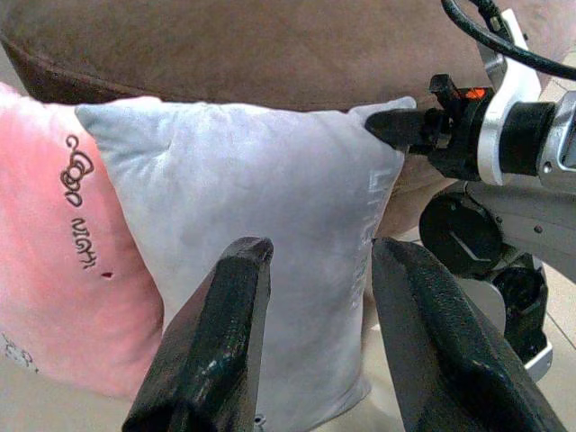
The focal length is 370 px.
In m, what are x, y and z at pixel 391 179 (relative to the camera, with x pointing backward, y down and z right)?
(-0.302, -0.031, 0.081)

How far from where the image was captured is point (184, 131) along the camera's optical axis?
0.265m

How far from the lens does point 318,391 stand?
1.324 ft

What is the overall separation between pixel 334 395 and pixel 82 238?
0.325 m

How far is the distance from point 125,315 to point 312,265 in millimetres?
210

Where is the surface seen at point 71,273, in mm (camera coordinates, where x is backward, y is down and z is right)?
(-338, 52, -206)

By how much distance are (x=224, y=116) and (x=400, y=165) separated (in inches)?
5.76

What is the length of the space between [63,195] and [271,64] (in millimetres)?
210

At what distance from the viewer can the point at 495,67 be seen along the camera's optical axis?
24.3cm

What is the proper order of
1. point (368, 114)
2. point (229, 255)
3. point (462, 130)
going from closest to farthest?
point (229, 255) → point (462, 130) → point (368, 114)

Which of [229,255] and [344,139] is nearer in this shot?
[229,255]

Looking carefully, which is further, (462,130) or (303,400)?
(303,400)

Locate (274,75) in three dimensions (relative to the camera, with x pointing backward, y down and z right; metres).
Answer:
(-0.323, -0.126, -0.016)

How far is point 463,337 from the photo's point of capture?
0.199ft

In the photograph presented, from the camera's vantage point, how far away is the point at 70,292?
0.349 metres

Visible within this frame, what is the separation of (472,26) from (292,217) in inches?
6.28

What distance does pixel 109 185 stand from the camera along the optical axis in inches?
11.78

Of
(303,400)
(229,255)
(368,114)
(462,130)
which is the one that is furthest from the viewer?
(303,400)

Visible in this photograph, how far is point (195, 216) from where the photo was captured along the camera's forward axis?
0.266 m

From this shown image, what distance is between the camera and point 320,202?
27.7cm

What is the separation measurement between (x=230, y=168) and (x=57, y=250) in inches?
7.54

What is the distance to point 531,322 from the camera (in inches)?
14.77

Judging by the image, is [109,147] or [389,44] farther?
[389,44]
